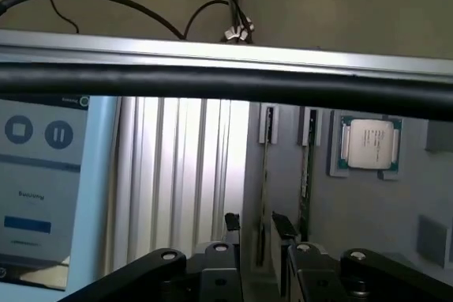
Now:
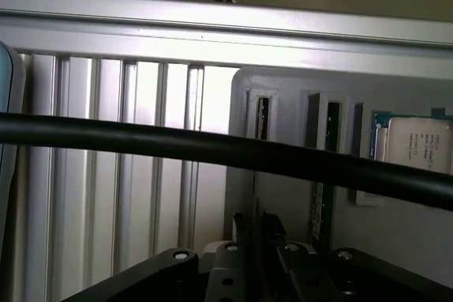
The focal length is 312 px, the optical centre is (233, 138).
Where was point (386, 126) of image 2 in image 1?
[349, 125]
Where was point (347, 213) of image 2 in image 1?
[325, 182]
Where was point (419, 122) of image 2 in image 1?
[371, 122]
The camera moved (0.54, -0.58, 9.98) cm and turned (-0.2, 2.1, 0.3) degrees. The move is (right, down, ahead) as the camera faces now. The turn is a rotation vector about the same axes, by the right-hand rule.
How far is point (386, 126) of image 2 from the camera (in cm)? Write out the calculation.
Same point in image 1: (349, 125)
Lens distortion: small
With the camera's turn undone = (349, 125) rotated by (0.2, -2.1, -0.3) degrees = (336, 124)
Parallax in x = 336 − 386 = -50 px
Pixels from centre = 336 − 233 = 103 px
Depth = (focal length × move right − pixels from centre × move ahead) ÷ parallax = (312 × 0.54 − 103 × 9.98) ÷ (-50) = (168.48 − 1027.94) ÷ (-50) = -859.46 ÷ (-50) = 17.2 cm
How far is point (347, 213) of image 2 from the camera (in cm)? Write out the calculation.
Same point in image 1: (325, 182)
Lens distortion: small
With the camera's turn undone = (325, 182) rotated by (0.2, -2.1, -0.3) degrees = (313, 180)
Parallax in x = 313 − 347 = -34 px
Pixels from centre = 313 − 233 = 80 px
Depth = (focal length × move right − pixels from centre × move ahead) ÷ parallax = (312 × 0.54 − 80 × 9.98) ÷ (-34) = (168.48 − 798.4) ÷ (-34) = -629.92 ÷ (-34) = 18.5 cm
